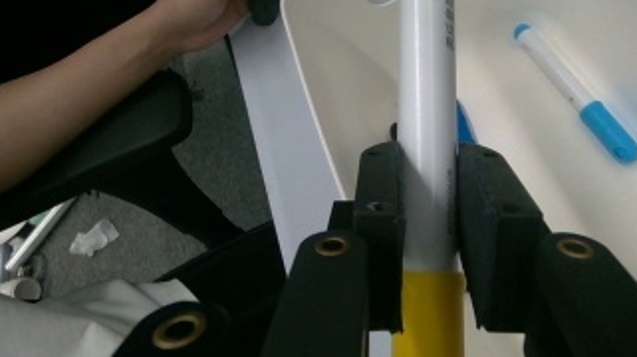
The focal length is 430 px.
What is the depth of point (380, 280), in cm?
7.1
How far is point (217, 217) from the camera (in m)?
0.60
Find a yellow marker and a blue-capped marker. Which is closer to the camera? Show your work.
Yellow marker: at (429, 342), depth ≈ 8.4 cm
Blue-capped marker: at (608, 129), depth ≈ 28.8 cm
Comparison: 8.4 < 28.8
Closer: yellow marker
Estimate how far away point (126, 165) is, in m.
0.40
